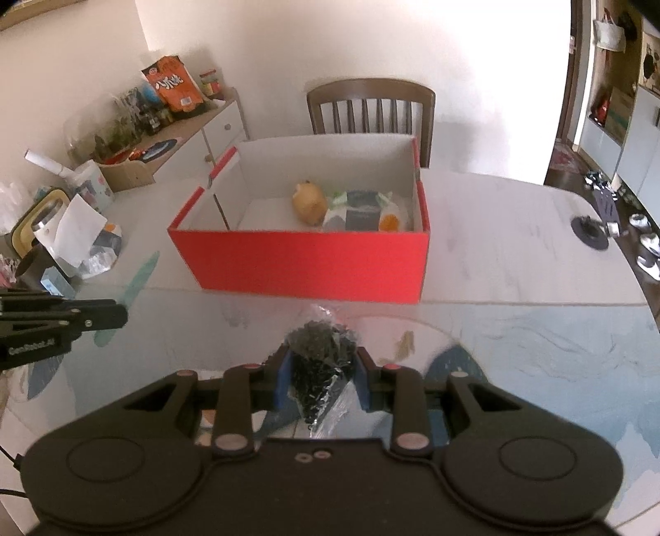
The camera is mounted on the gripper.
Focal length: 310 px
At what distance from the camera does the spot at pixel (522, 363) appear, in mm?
269 millimetres
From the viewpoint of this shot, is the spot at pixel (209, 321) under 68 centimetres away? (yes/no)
yes
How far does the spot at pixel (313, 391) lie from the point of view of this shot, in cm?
13.1 centimetres
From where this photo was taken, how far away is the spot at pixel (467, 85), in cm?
85.1 centimetres
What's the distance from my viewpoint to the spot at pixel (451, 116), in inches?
37.9 inches
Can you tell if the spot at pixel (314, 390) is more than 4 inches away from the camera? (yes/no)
yes
